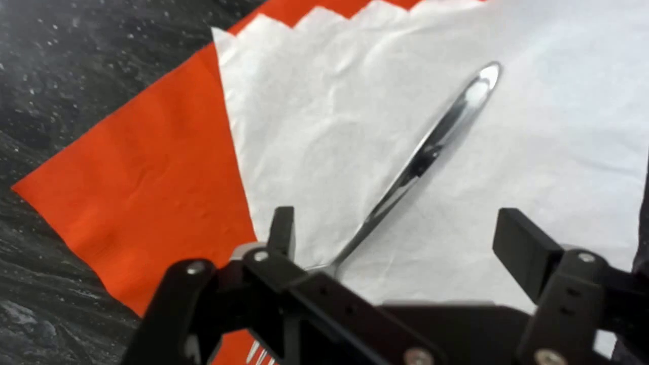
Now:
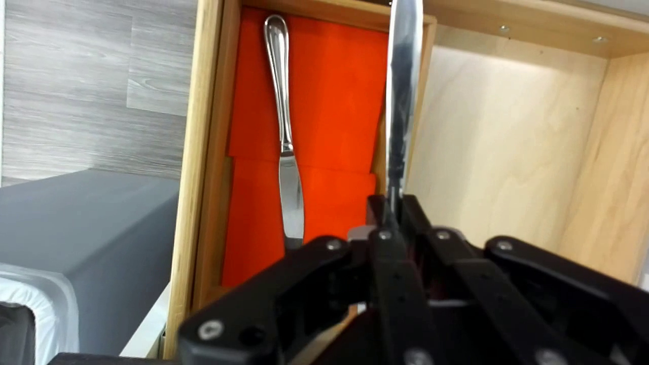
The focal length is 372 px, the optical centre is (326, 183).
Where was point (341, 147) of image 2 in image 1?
out of view
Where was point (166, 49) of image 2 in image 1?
out of view
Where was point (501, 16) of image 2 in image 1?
out of view
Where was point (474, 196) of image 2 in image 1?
out of view
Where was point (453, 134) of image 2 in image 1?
out of view
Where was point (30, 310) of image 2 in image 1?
out of view
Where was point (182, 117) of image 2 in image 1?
out of view
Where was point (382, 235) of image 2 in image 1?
on the gripper
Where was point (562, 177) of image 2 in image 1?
out of view
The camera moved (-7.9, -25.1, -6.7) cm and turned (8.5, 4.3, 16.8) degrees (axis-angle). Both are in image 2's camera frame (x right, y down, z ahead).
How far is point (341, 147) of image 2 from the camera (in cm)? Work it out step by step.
Match in image 1: out of view, so can't triangulate
Depth by eye ≈ 33.1 cm
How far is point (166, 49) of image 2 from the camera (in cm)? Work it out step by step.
Match in image 1: out of view, so can't triangulate
Depth by eye ≈ 96.3 cm
